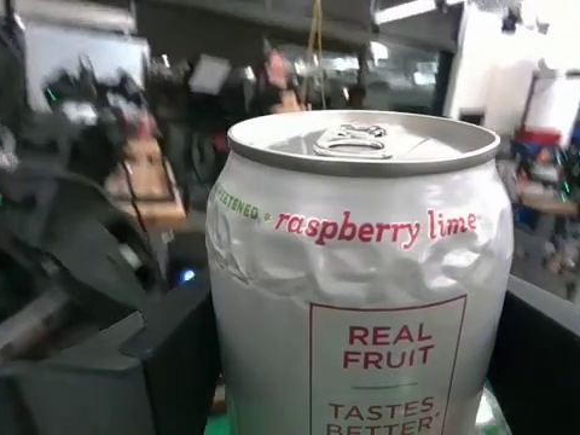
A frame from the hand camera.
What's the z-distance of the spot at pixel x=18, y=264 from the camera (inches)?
Approx. 8.0 in.
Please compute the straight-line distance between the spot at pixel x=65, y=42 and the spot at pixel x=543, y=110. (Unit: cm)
Approx. 469.9 cm.
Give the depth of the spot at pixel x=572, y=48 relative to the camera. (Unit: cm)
Approx. 426.2 cm.
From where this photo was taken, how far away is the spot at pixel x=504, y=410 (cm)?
Approx. 8.3 cm.
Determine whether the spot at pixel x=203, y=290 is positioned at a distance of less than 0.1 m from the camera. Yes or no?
Yes.
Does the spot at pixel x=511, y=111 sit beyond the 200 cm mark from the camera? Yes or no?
Yes.
